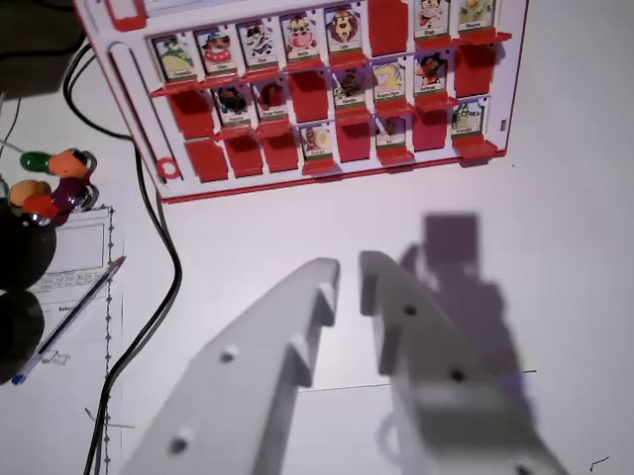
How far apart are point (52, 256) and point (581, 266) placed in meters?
0.459

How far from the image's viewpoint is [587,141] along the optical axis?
0.971ft

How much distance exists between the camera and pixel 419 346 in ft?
0.212

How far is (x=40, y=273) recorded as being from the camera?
31.5 centimetres

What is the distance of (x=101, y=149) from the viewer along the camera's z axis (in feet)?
1.105

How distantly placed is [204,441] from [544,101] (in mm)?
364

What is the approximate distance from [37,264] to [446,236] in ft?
1.214

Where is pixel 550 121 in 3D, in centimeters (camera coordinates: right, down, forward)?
(20.3, -9.1, 30.2)

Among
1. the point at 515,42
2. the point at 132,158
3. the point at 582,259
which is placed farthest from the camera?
the point at 132,158

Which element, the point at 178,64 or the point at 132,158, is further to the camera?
the point at 132,158

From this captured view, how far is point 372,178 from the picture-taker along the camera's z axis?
1.001ft

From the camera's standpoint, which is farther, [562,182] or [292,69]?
[562,182]

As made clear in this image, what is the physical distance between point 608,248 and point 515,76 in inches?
6.22

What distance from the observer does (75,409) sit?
0.942ft

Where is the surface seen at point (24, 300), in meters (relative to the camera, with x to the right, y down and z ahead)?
(-0.268, 0.069, 0.311)

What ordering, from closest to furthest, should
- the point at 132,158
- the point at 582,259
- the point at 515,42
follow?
1. the point at 515,42
2. the point at 582,259
3. the point at 132,158

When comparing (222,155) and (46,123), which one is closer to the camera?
(222,155)

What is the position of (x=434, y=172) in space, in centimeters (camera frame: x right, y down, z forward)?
(10.2, -4.6, 30.1)

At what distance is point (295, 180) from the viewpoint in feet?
0.999

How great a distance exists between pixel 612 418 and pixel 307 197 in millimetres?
291

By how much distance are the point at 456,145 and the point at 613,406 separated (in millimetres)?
231

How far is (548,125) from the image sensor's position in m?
0.301

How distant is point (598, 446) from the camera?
24.7cm
